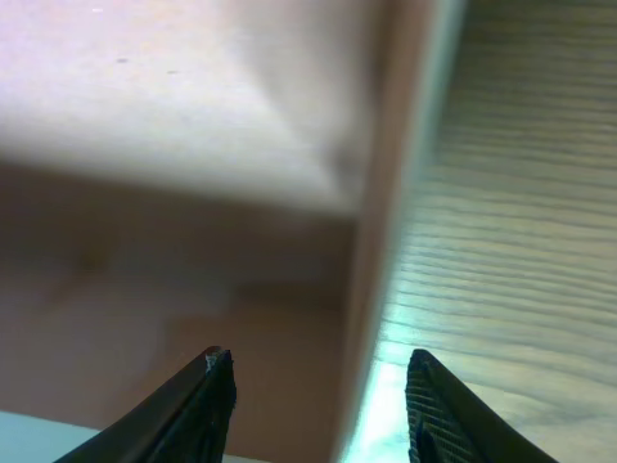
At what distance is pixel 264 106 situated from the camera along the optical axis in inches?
5.93

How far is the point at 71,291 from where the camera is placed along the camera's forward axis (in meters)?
0.18

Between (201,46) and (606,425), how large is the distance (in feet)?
0.75

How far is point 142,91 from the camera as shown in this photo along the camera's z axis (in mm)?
154

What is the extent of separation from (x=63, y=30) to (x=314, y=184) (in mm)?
106

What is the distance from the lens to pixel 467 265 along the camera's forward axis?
0.16 metres

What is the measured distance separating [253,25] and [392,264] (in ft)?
0.33

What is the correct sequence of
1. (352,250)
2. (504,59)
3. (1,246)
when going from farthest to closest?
(1,246)
(352,250)
(504,59)

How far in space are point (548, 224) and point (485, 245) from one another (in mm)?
24

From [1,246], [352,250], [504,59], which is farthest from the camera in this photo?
[1,246]

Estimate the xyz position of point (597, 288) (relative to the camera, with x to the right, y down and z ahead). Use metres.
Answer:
(0.114, 0.023, 0.161)

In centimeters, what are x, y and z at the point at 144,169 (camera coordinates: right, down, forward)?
(-6.5, -2.5, 16.5)

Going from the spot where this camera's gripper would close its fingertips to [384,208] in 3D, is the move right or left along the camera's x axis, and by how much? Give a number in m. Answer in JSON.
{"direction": "right", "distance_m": 0.028}

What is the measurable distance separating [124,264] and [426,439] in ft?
0.49

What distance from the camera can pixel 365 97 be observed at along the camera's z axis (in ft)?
0.48

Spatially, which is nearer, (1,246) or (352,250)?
(352,250)

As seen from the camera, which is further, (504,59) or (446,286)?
(446,286)

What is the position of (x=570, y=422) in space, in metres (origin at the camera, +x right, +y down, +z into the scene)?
(0.116, 0.085, 0.181)

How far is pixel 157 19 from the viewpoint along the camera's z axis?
0.14m

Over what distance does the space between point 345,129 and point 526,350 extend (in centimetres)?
11.9

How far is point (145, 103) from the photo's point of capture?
6.12 inches

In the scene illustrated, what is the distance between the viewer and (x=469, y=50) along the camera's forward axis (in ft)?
0.46

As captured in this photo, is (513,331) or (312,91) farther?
(513,331)

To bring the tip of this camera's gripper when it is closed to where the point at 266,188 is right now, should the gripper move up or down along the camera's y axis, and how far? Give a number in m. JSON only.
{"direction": "up", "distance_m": 0.051}

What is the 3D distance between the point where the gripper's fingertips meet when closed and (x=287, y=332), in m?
0.08

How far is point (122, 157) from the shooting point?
0.17 meters

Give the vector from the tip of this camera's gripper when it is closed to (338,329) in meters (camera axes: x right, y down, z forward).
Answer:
(0.011, 0.007, 0.079)
